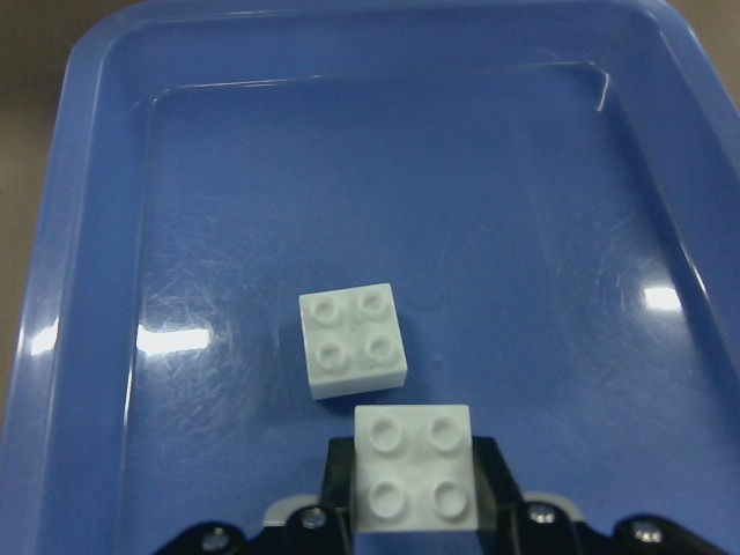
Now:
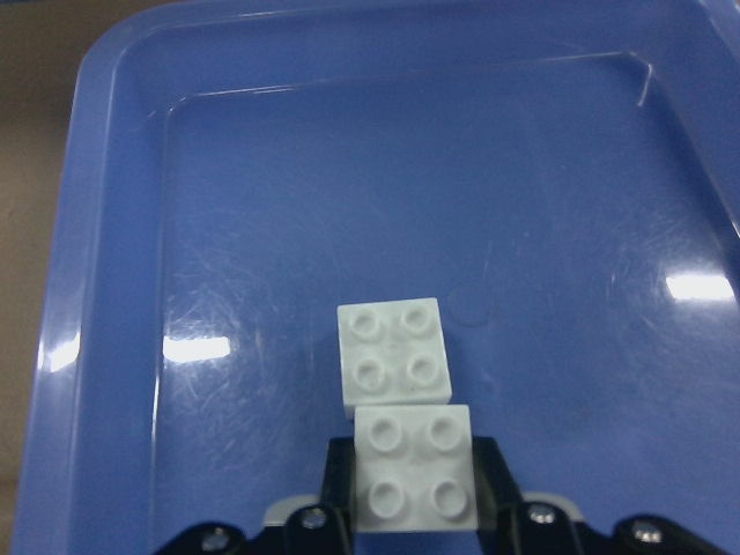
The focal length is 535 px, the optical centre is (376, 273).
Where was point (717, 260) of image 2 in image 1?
[656, 257]
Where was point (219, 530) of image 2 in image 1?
on the gripper
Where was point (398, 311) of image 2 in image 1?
[355, 297]
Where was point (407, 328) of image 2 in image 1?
[364, 312]
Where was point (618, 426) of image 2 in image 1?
[553, 403]
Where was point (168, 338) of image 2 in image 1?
[144, 312]
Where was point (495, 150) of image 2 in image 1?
[458, 149]
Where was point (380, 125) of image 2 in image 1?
[353, 121]
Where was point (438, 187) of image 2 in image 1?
[403, 181]
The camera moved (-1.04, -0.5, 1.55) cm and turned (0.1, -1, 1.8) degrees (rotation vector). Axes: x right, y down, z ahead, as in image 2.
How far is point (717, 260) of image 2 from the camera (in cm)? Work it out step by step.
In image 1: (656, 257)
Lens distortion: small
With the camera's turn undone = (656, 257) rotated by (-0.1, 1, -1.8) degrees = (667, 249)
Shift in x = 667 - 717 = -50 px
Pixels from centre = 667 - 376 = 291 px
Depth = (focal length × move right - pixels from centre × move ahead) / shift = (535 × (-1.04) - 291 × 1.55) / (-50) = (-556.4 - 451.05) / (-50) = -1007.45 / (-50) = 20.1 cm
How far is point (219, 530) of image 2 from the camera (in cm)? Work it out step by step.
In image 1: it moves with the camera, so can't triangulate
Estimated depth ≈ 10.6 cm
